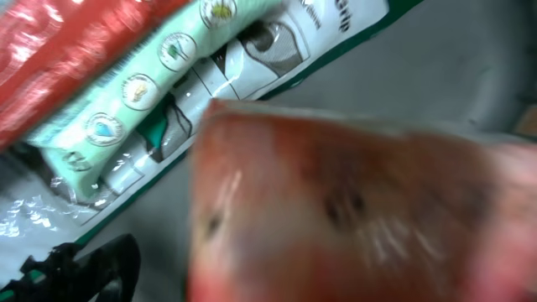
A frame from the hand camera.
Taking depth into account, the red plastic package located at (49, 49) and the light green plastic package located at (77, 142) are 1.2 inches apart.
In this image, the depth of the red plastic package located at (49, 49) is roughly 3.2 inches.
